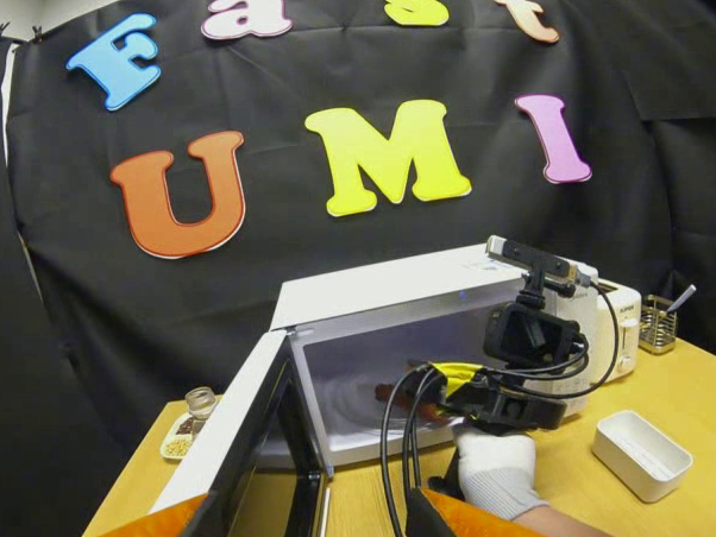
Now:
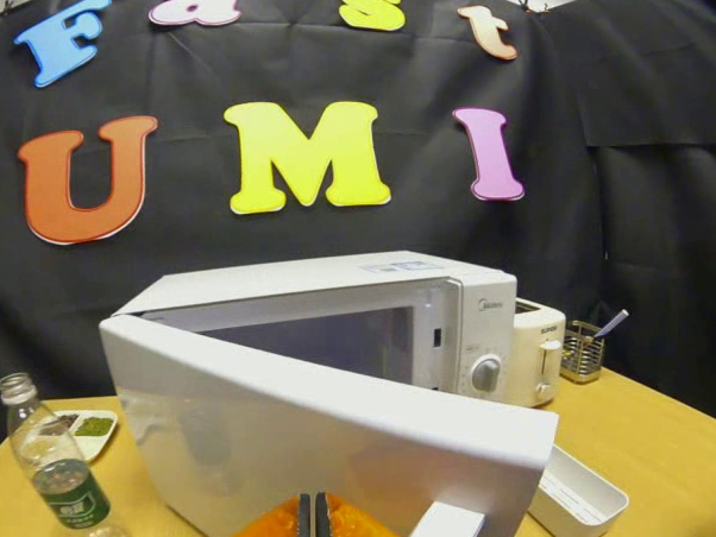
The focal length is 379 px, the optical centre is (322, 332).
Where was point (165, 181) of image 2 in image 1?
[261, 191]
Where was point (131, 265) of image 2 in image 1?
[241, 272]
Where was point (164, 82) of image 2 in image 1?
[239, 96]
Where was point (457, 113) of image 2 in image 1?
[518, 101]
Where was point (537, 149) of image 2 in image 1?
[596, 128]
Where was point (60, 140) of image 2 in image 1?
[150, 161]
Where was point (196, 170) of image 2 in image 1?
[289, 178]
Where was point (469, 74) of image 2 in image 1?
[520, 61]
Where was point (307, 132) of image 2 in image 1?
[385, 133]
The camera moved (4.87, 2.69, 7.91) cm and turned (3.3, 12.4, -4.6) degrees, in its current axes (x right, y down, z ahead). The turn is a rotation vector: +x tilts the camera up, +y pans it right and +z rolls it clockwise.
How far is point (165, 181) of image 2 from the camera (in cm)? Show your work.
Match in image 1: (261, 191)
Lens distortion: too large to triangulate
Depth by eye ≈ 65.7 cm
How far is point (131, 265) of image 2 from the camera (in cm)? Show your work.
Match in image 1: (241, 272)
Lens distortion: too large to triangulate
Depth by eye ≈ 67.2 cm
